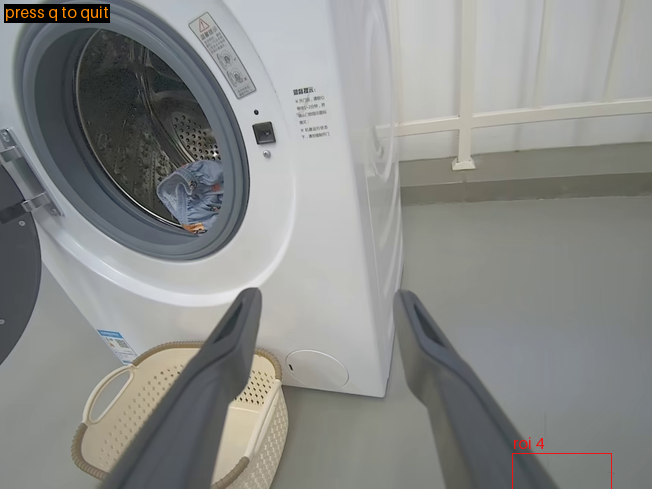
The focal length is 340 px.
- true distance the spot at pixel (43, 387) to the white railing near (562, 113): 152.4 cm.
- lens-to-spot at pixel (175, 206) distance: 51.5 cm.
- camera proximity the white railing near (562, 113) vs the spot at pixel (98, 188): The spot at pixel (98, 188).
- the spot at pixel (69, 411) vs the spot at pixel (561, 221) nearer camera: The spot at pixel (69, 411).
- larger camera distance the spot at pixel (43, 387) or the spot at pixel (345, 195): The spot at pixel (43, 387).
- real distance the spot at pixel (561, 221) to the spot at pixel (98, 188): 106.2 cm.
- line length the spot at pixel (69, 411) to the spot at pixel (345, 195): 71.9 cm.
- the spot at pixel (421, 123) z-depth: 103.4 cm.
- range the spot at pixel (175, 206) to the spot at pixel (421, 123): 80.8 cm.
